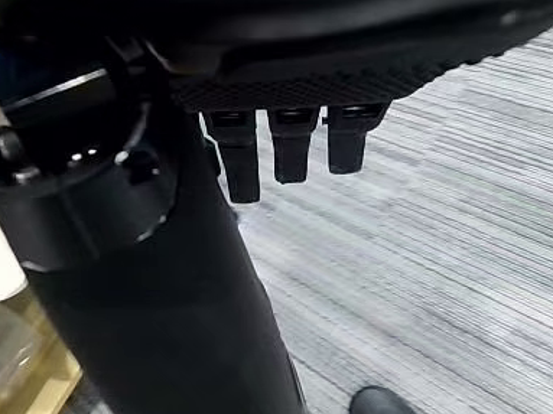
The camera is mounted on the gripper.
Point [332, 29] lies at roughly 51 millimeters from the camera.
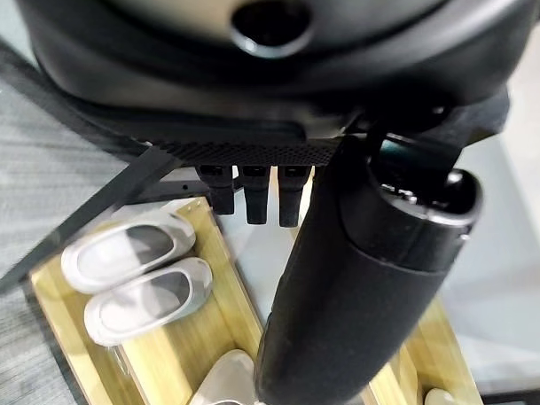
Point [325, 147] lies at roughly 88 millimeters from the camera.
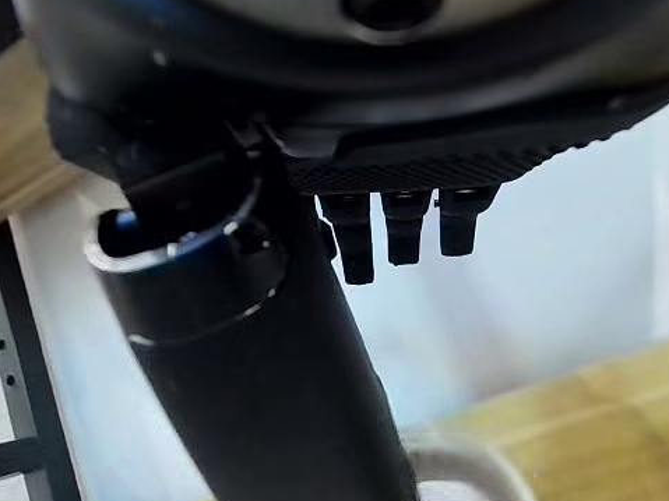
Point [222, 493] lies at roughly 71 millimeters from the camera.
